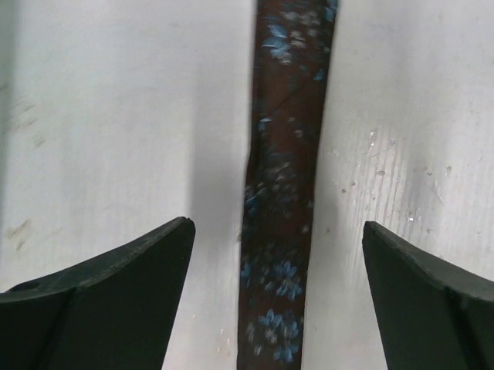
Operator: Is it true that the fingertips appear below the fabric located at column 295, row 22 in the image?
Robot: yes
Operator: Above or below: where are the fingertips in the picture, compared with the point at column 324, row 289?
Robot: above
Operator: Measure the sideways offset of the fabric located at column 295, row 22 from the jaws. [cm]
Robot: right: 0.8
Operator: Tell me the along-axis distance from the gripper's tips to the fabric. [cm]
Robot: 9.3
